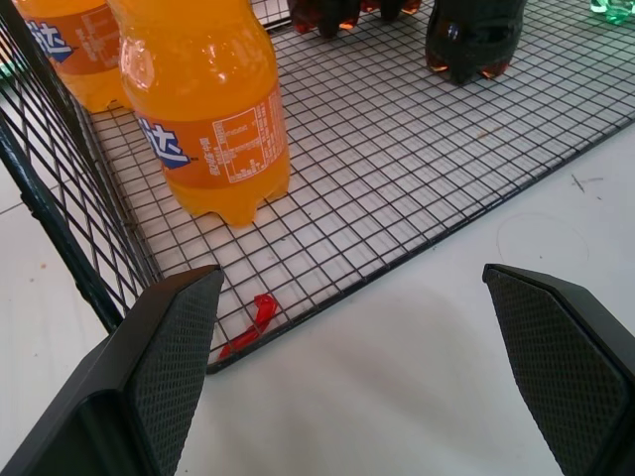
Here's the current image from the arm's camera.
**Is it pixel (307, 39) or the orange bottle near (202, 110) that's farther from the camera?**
Pixel (307, 39)

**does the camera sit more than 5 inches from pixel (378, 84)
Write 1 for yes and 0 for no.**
1

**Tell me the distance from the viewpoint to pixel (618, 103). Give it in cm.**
About 24.6 centimetres

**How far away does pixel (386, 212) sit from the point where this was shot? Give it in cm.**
About 20.3 centimetres

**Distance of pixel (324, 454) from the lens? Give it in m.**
About 0.134 metres

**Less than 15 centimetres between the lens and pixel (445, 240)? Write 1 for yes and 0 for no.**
0

